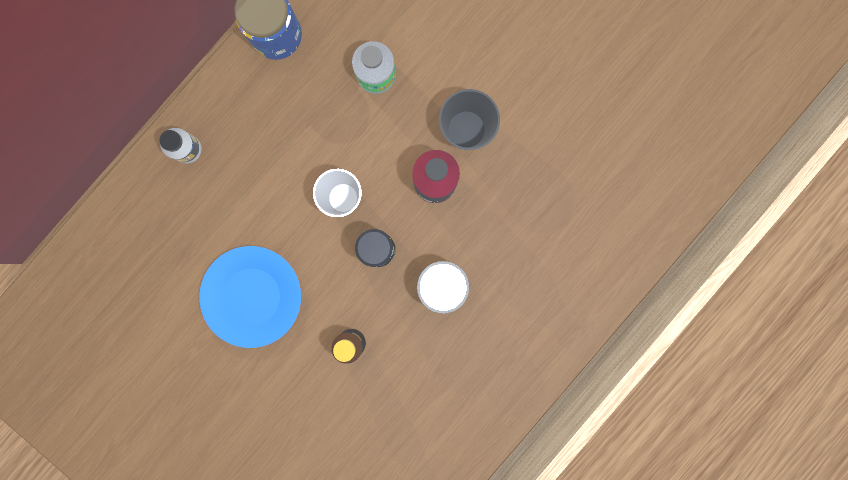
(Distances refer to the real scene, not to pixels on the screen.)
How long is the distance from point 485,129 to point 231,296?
1.525 ft

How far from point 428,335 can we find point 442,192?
25.0 centimetres

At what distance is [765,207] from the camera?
1.298 metres

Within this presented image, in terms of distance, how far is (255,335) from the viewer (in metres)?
1.416

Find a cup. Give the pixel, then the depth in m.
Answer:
(337, 192), 1.429 m

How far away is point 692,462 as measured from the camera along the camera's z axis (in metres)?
2.164

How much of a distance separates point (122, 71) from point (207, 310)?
69.5 centimetres

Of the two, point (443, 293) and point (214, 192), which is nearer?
point (443, 293)

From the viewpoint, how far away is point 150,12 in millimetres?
1783

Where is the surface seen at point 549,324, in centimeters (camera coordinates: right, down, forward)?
(19.2, 13.0, 142.8)

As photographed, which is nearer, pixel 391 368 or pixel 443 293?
pixel 443 293

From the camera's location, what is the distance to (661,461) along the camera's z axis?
2.164 m

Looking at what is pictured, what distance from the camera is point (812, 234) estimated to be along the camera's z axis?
218.0 cm

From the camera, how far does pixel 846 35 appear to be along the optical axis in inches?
56.73

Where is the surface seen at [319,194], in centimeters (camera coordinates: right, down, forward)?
(-15.3, -6.6, 136.0)

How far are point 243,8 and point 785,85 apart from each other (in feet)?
2.710

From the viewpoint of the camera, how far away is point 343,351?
1.291 meters

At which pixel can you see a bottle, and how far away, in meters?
(374, 67), 1.322 meters
